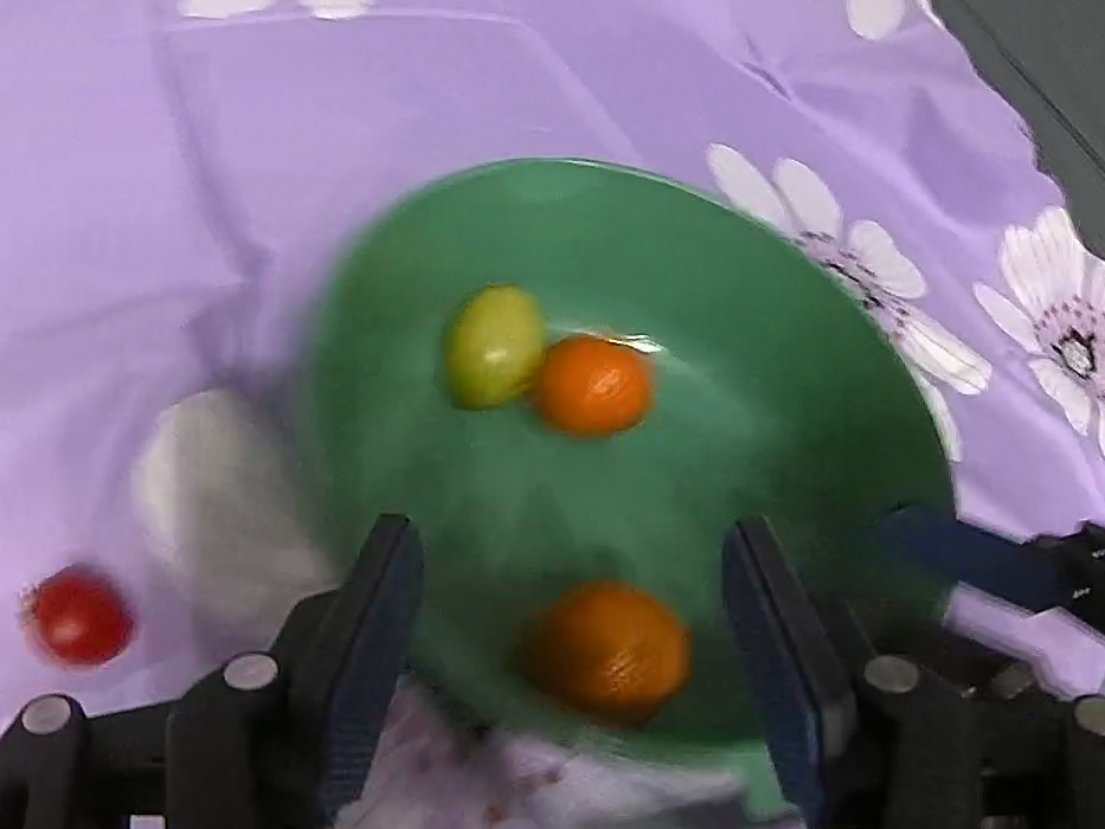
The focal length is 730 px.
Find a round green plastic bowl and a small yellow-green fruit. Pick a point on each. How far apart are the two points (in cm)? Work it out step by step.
Round green plastic bowl: pixel (816, 334), depth ≈ 27.3 cm
Small yellow-green fruit: pixel (495, 344), depth ≈ 25.5 cm
Gap in the image plane ≈ 12.2 cm
Depth gap = 27.3 - 25.5 = 1.8 cm
Straight-line distance = √(gap in the image plane² + depth gap²) = √(12.2² + 1.8²) = 12.3 cm
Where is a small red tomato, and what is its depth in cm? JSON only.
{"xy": [78, 616], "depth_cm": 15.4}
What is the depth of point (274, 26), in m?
0.37
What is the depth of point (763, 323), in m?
0.29
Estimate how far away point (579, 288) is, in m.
0.29
